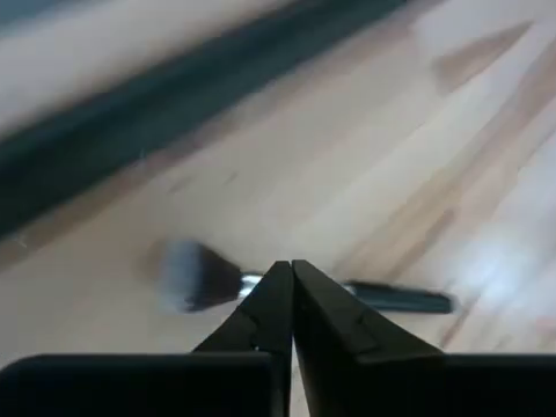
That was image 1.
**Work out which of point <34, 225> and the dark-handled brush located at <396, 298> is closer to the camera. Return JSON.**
{"estimate": "point <34, 225>"}

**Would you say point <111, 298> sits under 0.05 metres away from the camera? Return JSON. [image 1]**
{"estimate": false}

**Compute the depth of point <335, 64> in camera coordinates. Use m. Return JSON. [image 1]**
{"estimate_m": 0.151}

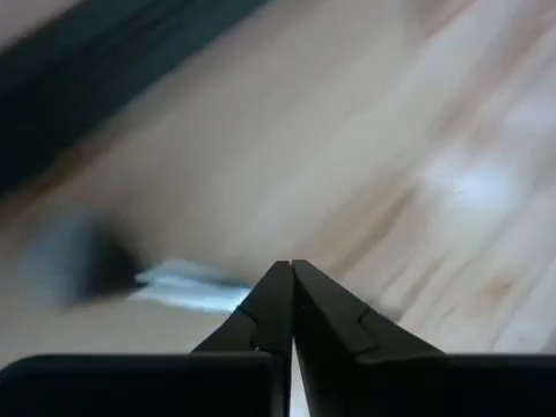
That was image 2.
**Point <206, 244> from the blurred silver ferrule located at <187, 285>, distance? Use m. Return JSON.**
{"estimate_m": 0.013}

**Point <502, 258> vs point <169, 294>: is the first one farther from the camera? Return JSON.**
{"estimate": true}

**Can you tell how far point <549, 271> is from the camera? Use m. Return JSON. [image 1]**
{"estimate_m": 0.238}

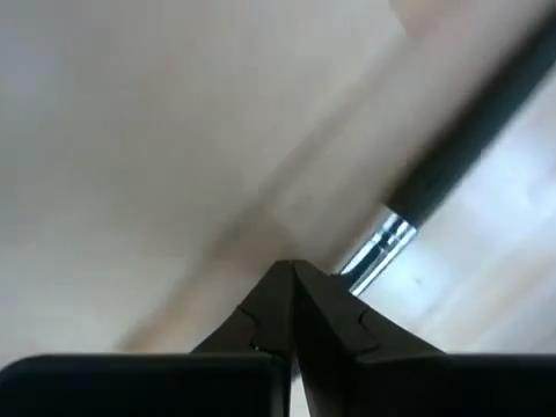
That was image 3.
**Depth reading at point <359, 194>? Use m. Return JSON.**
{"estimate_m": 0.101}

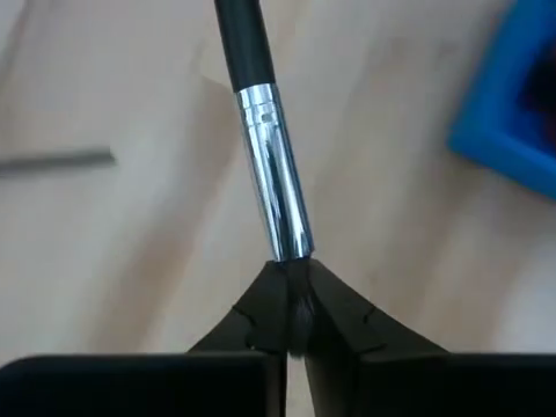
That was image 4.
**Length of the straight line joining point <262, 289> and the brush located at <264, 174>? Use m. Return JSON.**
{"estimate_m": 0.029}

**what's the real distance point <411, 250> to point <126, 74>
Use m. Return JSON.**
{"estimate_m": 0.176}

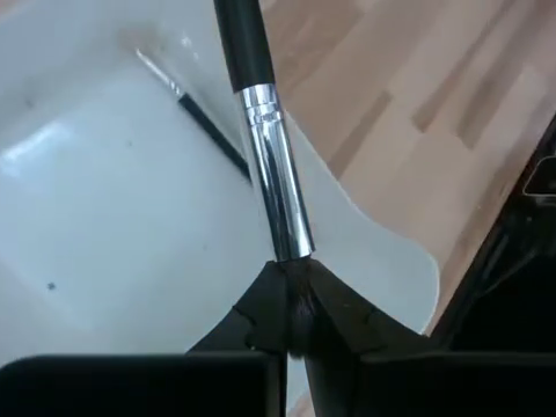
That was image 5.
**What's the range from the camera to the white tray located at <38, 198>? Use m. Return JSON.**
{"estimate_m": 0.167}

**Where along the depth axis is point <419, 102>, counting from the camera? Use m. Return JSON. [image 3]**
{"estimate_m": 0.094}

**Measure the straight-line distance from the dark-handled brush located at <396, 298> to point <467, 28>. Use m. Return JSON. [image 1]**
{"estimate_m": 0.144}

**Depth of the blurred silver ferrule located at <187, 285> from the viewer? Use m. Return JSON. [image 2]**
{"estimate_m": 0.109}

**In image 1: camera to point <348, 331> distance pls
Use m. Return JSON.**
{"estimate_m": 0.065}

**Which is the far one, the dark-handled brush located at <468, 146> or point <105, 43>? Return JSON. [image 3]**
{"estimate": "dark-handled brush located at <468, 146>"}

